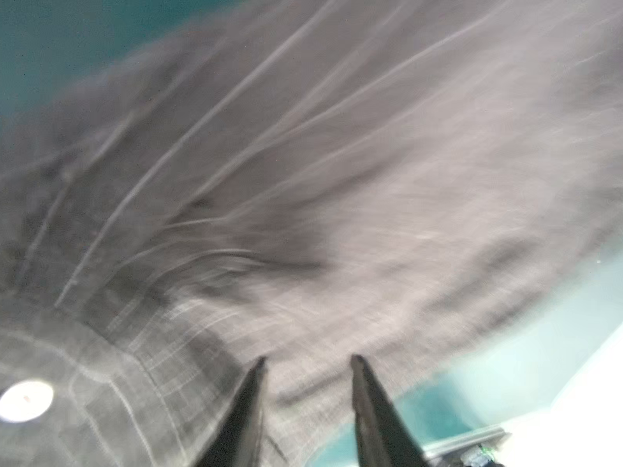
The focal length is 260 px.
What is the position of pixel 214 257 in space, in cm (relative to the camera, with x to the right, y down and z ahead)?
(-3.8, 0.9, 10.2)

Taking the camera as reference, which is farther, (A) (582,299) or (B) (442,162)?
(A) (582,299)

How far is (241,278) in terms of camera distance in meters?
0.111

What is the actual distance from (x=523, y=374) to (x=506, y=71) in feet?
1.206

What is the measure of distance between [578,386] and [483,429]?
0.246 meters

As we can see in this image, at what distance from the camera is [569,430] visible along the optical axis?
538mm

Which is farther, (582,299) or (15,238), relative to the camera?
(582,299)

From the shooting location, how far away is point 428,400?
0.246 metres

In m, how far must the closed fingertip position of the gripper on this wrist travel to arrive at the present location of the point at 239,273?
0.047

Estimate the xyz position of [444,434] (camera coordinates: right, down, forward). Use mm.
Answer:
(155, 220, 309)

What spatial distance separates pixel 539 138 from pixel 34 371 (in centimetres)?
20.4

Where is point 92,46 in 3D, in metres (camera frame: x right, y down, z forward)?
(-0.054, -0.043, 0.064)

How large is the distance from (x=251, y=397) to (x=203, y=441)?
113 millimetres

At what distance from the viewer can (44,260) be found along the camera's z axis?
76 mm

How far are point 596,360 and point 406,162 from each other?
0.578 meters

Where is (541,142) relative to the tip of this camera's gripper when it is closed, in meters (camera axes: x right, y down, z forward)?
(0.094, -0.084, 0.010)

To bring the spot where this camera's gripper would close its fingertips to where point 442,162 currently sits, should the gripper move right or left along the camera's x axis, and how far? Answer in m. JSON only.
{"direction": "right", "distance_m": 0.049}

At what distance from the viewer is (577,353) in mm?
364

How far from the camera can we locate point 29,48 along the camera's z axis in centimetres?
6.0

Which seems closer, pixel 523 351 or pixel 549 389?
pixel 523 351

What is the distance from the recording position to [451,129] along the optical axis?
0.296 feet

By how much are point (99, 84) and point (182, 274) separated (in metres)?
0.061

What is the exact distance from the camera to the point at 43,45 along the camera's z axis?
6.1 centimetres

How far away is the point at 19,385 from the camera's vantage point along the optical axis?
0.298 feet

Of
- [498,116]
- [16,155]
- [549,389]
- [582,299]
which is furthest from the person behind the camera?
[549,389]

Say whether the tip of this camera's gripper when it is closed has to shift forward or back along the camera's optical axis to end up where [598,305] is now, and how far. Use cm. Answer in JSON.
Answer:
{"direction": "forward", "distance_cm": 21.0}

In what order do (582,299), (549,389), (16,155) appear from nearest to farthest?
(16,155), (582,299), (549,389)
